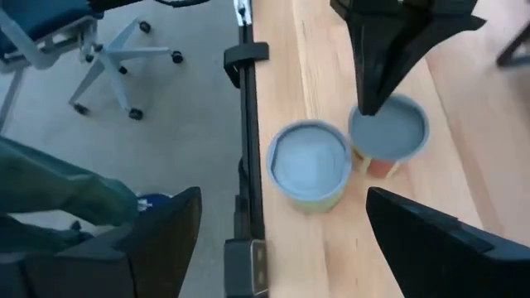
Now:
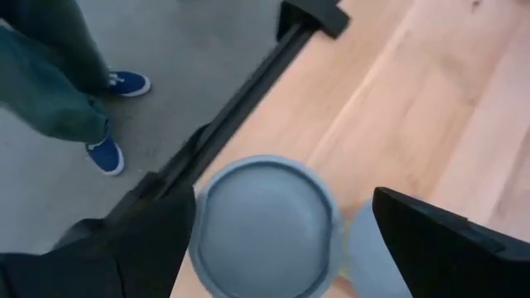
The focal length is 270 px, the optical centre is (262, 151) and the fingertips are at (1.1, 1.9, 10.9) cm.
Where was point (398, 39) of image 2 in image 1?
[300, 28]
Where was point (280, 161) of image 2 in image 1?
[291, 124]
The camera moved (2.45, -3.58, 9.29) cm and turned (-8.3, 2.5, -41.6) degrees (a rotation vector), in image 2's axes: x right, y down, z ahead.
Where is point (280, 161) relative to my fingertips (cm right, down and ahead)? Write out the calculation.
Same point in image 1: (291, 124)
Lens distortion: small
Without the rotation = (291, 124) rotated by (8.3, -2.5, 41.6) degrees = (305, 110)
Disparity in y = 110 - 161 = -51 px
Pixels from centre = 110 - 151 = -41 px
Depth = (focal length * move down - pixels from centre * move ahead) / disparity = (270 * (-3.58) - (-41) * 9.29) / (-51) = (-966.6 - (-380.89)) / (-51) = -585.71 / (-51) = 11.5 cm
Right of the camera = (x - centre x) * depth / focal length = (280 - 262) * 11.5 / 270 = 0.8 cm
Down from the camera = (y - centre y) * depth / focal length = (161 - 151) * 11.5 / 270 = 0.4 cm
Offset = (right, down, depth) - fingertips = (0.8, 0.4, 11.5) - (1.1, 1.9, 10.9) = (-0.3, -1.5, 0.6) cm
Would the fingertips close on that exact spot? maybe
